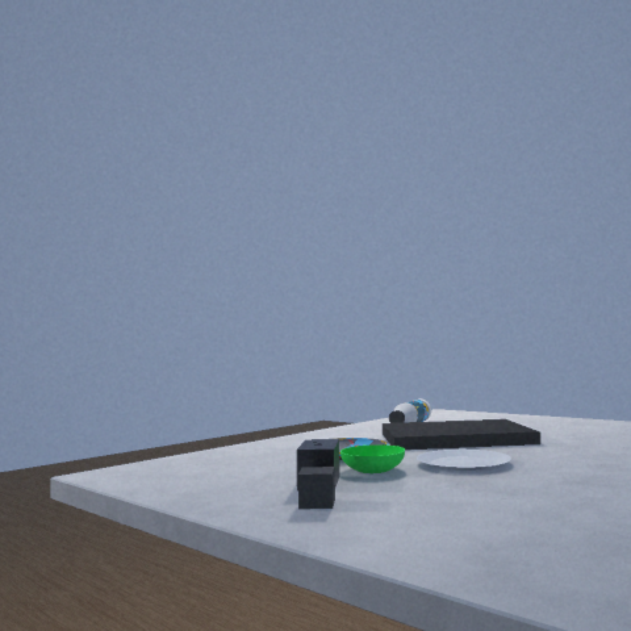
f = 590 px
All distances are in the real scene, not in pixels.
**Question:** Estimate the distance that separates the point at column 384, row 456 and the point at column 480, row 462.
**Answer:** 0.15 m.

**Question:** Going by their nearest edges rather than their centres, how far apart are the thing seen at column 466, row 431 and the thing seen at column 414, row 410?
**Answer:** 0.03 m.

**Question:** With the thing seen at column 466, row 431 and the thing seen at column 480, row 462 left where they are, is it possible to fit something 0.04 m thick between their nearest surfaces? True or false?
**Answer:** True.

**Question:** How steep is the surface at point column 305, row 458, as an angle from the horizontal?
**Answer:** 90°.

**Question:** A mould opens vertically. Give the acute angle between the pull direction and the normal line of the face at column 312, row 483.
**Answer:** 90°.

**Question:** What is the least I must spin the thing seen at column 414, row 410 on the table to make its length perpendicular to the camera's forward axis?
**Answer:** 60°.

